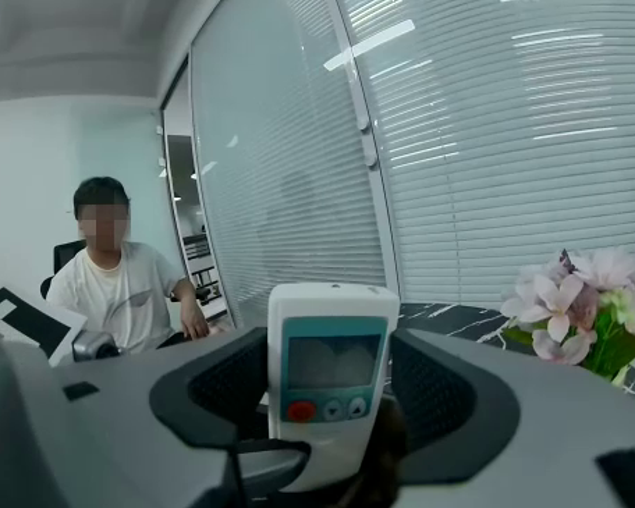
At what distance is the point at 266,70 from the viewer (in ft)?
2.06

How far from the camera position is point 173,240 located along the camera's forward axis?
184.5 centimetres

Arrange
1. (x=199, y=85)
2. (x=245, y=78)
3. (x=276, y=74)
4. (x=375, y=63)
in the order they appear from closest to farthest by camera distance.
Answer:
(x=375, y=63) < (x=276, y=74) < (x=245, y=78) < (x=199, y=85)

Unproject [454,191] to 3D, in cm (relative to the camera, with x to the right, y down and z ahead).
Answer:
(31.4, -13.7, 41.2)

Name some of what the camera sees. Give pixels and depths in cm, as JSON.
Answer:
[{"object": "remote control", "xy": [329, 348], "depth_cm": 9.1}]

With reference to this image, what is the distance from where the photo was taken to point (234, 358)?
7.3 cm

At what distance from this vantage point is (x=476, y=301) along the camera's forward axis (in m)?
0.45

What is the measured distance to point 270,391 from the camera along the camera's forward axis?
93mm

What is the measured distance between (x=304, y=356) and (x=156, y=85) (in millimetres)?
2823

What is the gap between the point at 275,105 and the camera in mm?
653

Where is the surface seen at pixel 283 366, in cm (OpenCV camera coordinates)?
(-1.5, 5.1, 9.0)

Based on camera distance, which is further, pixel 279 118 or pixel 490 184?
pixel 279 118

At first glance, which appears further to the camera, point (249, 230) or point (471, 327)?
point (249, 230)

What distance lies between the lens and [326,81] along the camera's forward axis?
50.6 centimetres

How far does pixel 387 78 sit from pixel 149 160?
7.266 feet

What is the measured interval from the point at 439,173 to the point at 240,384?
52.1 centimetres

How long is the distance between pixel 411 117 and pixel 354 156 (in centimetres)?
18.3

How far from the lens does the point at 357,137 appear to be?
0.51 m
